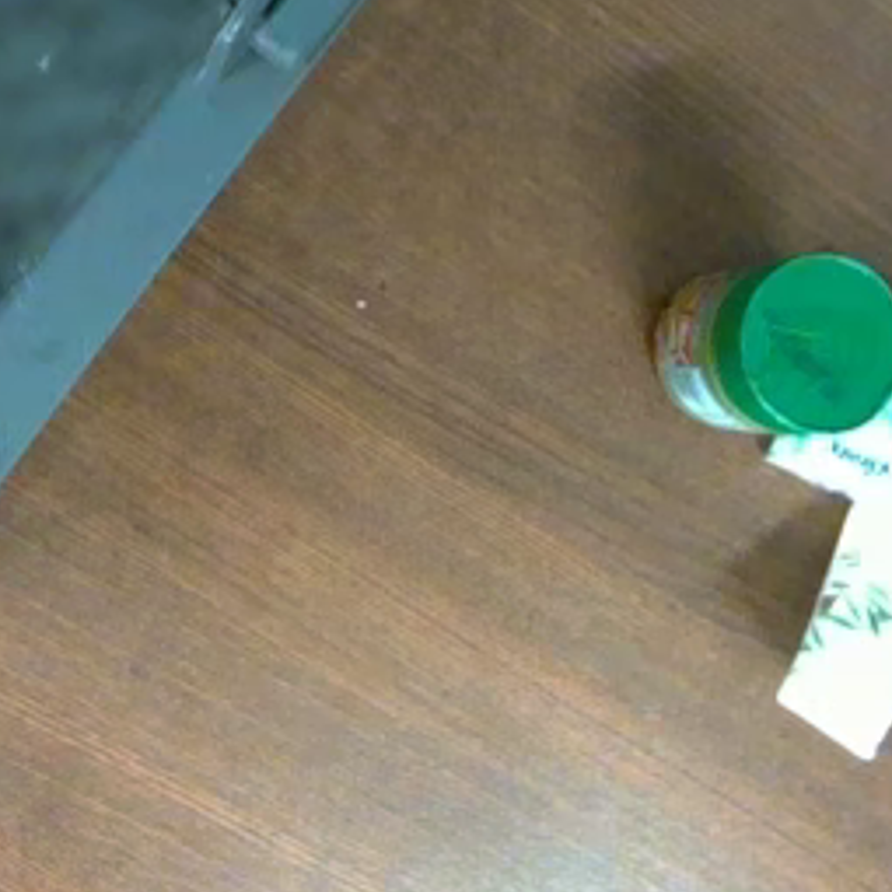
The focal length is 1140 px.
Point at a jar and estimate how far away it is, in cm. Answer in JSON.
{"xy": [785, 341], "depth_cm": 40.6}
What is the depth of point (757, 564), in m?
0.49
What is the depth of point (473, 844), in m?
0.46
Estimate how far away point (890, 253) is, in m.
0.51
